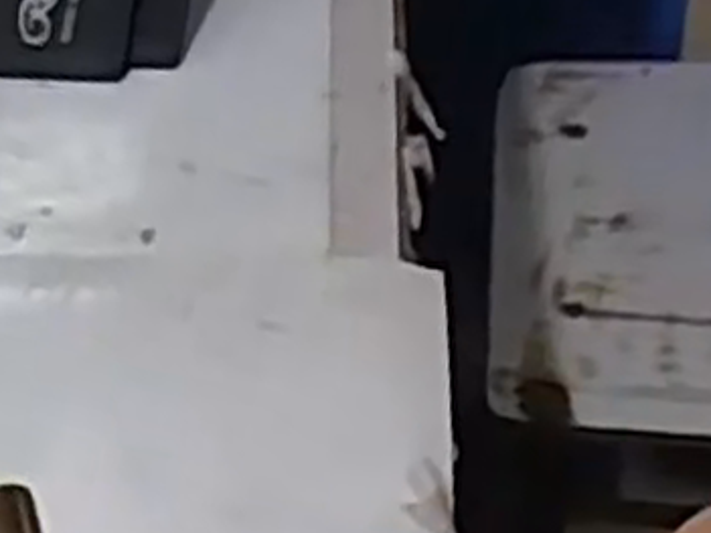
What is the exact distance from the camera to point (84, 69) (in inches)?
20.73

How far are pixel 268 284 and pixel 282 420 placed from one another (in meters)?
0.051

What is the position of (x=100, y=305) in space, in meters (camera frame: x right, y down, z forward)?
(-0.072, 0.011, 0.435)

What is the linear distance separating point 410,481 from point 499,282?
1.726 feet

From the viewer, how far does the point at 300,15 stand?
55.5 cm

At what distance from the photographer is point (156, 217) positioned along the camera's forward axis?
46.5cm

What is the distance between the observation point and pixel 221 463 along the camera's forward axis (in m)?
0.391

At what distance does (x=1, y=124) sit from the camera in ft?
1.624

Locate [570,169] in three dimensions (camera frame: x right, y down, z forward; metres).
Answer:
(0.129, -0.059, 0.981)

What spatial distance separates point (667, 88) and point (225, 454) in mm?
718

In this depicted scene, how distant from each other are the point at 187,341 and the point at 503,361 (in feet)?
1.431

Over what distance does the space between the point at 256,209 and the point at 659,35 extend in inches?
26.78

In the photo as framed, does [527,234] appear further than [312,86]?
Yes

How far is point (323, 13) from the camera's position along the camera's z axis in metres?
0.559

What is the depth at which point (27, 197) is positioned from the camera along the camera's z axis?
1.548 feet

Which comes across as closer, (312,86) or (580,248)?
(312,86)

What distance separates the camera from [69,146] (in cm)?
48.8

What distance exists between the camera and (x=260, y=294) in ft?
1.432

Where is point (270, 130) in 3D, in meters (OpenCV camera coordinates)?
(-0.027, -0.043, 0.496)

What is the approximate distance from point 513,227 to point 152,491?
568mm
